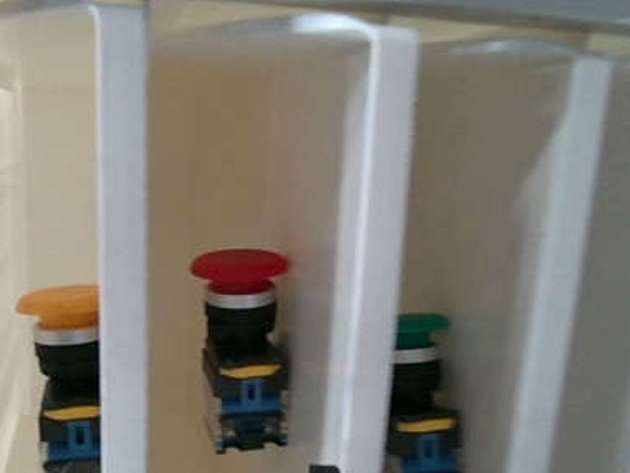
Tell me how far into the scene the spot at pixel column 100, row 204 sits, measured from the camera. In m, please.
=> 0.151 metres
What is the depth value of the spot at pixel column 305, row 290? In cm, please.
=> 23.3 centimetres
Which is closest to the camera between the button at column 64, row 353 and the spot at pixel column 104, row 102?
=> the spot at pixel column 104, row 102
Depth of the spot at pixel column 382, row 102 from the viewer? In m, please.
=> 0.168 metres
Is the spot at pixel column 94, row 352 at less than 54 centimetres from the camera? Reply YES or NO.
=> YES
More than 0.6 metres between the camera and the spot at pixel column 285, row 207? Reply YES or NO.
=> NO
